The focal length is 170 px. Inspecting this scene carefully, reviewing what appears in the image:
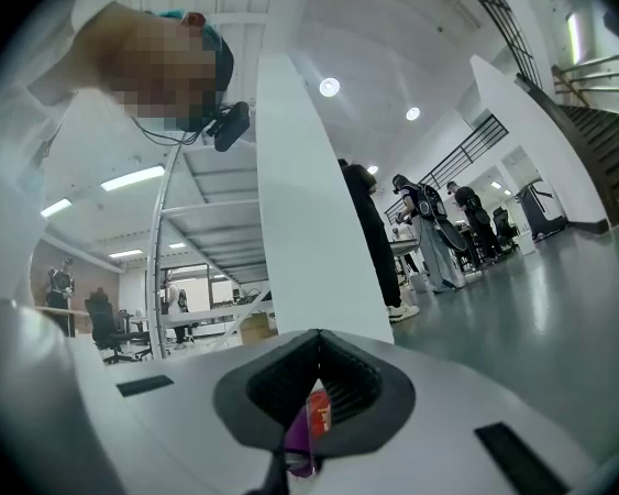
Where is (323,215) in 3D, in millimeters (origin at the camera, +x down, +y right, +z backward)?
(-83, 36, -418)

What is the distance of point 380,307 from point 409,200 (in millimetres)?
1635

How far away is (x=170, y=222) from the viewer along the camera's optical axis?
63.5cm

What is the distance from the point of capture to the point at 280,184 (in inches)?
16.92

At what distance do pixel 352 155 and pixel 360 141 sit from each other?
0.65 meters

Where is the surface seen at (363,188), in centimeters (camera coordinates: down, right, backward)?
(-47.6, 42.8, -125.1)

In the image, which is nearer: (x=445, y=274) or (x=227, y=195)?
(x=227, y=195)

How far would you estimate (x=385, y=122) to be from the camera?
4355 millimetres

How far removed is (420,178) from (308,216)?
6.78 metres

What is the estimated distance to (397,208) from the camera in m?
6.54

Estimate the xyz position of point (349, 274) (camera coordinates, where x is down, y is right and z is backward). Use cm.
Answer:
(6.3, 9.2, -37.5)

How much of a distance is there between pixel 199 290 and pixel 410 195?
6.49m

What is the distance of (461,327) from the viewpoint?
1.607 feet

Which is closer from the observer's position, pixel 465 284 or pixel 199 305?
pixel 465 284

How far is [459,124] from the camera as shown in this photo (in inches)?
127.60

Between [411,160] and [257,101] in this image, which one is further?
[411,160]

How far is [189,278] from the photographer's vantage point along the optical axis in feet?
17.25

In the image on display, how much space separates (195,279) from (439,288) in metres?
6.70

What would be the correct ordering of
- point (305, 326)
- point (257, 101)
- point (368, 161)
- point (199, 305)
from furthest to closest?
point (368, 161) > point (199, 305) > point (257, 101) > point (305, 326)

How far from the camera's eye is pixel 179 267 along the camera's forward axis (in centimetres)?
513.1

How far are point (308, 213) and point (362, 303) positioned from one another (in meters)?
0.25

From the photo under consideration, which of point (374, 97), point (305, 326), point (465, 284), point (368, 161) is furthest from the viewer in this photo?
point (368, 161)

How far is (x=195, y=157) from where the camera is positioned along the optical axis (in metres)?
0.78
